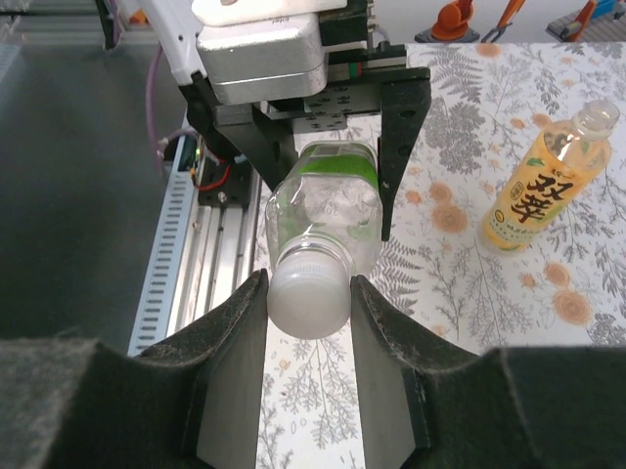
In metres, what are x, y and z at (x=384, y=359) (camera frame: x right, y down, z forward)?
(0.014, 0.025, 0.076)

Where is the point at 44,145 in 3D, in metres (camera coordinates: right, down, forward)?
(-0.418, -0.136, 0.589)

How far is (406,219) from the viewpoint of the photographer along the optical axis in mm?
510

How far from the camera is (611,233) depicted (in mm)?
492

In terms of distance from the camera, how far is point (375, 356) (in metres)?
0.09

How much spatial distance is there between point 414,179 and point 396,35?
0.37 metres

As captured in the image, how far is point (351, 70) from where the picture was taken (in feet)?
0.59

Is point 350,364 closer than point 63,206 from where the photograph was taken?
Yes

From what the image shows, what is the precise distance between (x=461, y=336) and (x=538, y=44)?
56.6 cm

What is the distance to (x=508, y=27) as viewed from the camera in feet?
2.39

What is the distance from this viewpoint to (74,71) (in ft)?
2.20

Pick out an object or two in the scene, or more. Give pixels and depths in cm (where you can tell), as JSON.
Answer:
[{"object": "white cap", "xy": [309, 315], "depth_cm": 14.3}, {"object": "clear bottle", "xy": [323, 210]}]

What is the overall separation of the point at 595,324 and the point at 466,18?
1.898 ft

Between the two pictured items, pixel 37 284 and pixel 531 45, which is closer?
pixel 37 284

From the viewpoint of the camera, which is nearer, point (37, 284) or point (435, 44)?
point (37, 284)

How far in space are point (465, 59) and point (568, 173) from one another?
411 millimetres

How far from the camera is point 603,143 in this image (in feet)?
1.06

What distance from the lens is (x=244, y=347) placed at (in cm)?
9.1
